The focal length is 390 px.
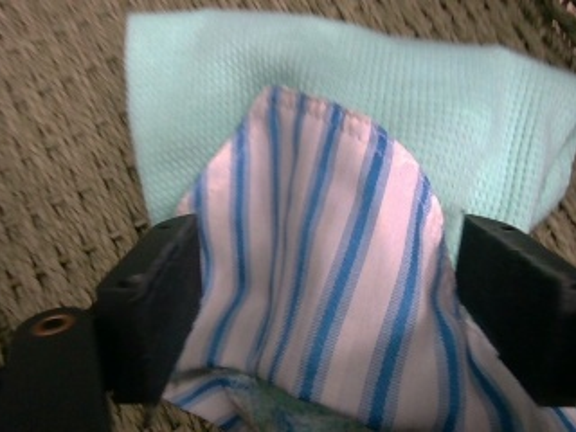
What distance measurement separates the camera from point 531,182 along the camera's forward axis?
132 millimetres

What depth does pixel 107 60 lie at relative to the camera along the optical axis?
172 mm

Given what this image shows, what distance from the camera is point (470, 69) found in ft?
0.434

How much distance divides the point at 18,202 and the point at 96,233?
0.117 feet

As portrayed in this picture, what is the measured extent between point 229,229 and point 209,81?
0.192 feet

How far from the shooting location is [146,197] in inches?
5.13

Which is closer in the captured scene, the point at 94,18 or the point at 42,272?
the point at 42,272

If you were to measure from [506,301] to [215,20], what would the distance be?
0.426 feet

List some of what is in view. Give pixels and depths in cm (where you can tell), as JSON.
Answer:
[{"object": "striped cloth", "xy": [319, 305]}, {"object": "light green cloth", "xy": [416, 116], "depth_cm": 12.7}]

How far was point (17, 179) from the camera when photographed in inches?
6.36

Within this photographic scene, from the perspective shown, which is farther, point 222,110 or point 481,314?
point 222,110

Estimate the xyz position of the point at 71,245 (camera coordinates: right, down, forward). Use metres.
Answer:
(-0.085, 0.012, 0.154)

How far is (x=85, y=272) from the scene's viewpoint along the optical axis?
0.152m

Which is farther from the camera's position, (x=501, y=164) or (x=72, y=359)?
(x=501, y=164)

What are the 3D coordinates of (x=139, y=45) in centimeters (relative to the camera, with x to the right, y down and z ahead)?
(-5.6, -6.4, 14.7)

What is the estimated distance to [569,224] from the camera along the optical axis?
0.491ft

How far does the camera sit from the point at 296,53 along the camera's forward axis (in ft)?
0.431

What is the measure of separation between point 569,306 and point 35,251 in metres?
0.172
